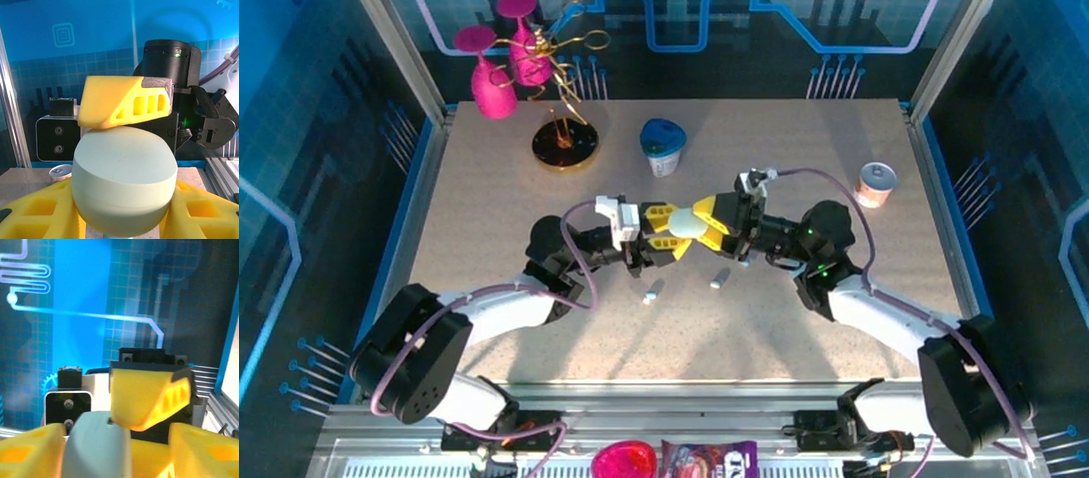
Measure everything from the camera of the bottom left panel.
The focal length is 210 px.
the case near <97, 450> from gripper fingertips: 1.5 centimetres
